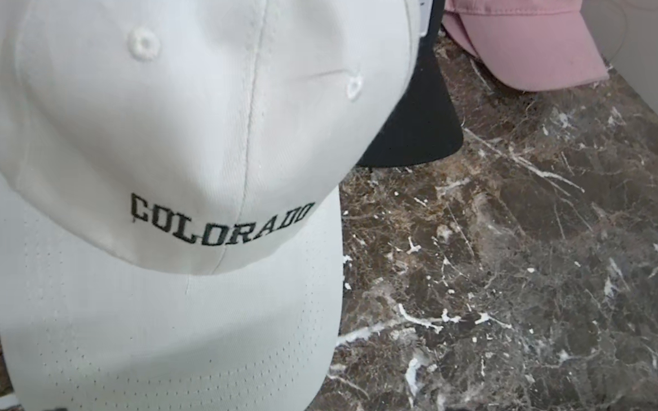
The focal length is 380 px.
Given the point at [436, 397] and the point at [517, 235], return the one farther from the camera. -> the point at [517, 235]
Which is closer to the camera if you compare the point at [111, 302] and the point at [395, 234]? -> the point at [111, 302]
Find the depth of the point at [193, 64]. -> 3.5 in
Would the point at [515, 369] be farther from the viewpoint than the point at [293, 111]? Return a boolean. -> true
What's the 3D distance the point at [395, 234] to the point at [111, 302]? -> 7.6 in
